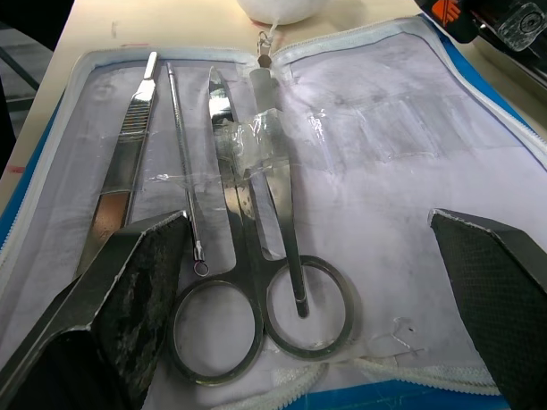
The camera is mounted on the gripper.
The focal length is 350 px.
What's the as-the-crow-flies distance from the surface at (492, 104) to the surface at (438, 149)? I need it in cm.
They're about 3.8 cm apart.
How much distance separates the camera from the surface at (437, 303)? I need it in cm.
I'd say 8.7 cm.
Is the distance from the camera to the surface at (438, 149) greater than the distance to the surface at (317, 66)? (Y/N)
N.
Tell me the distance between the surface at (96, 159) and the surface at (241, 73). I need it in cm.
They're about 7.5 cm apart.
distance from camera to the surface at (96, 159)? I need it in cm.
I'd estimate 12.0 cm.
